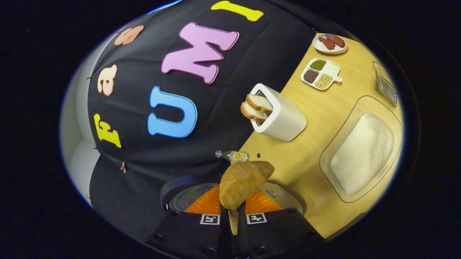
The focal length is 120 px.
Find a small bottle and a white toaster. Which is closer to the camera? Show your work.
Small bottle: pixel (233, 156), depth ≈ 57.1 cm
White toaster: pixel (285, 118), depth ≈ 29.6 cm
Compare the depths: 29.6 < 57.1
Answer: white toaster
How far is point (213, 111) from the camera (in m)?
0.620
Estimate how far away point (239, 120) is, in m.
0.678
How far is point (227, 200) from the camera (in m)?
0.082
